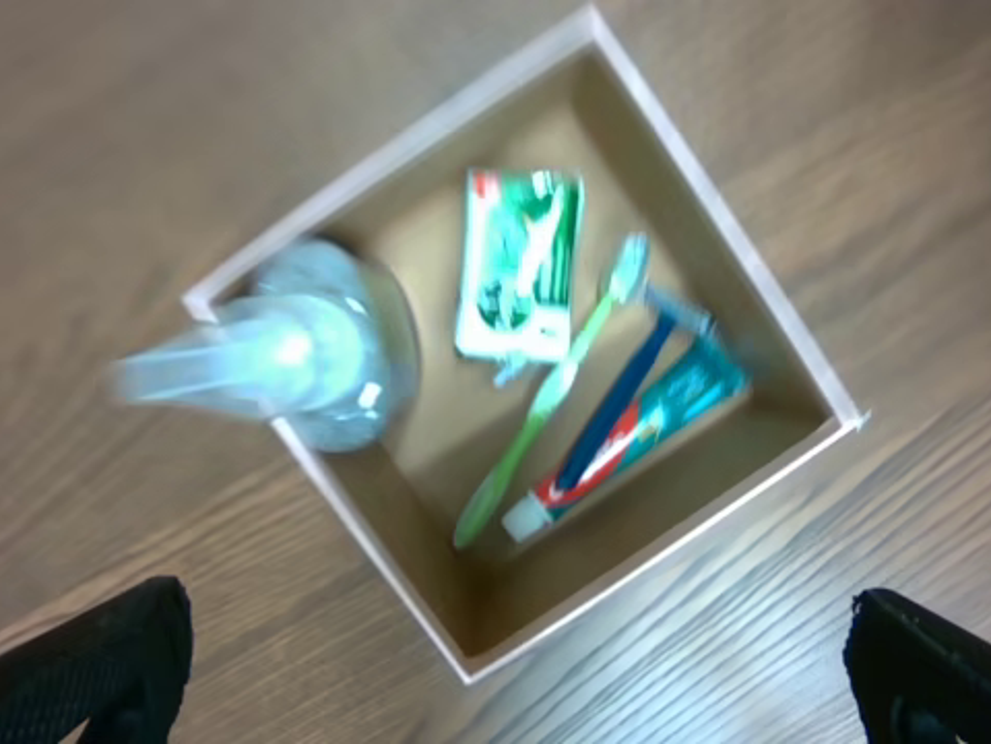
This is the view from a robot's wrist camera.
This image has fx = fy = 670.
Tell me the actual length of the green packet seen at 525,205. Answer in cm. 8.7cm
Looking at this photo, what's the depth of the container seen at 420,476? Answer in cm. 36.1cm
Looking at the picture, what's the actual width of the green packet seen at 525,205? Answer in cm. 5.2cm
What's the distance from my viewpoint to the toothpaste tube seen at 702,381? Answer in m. 0.354m
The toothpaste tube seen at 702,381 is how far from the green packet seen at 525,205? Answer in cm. 13.0cm
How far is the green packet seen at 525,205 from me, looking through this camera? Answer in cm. 32.2cm
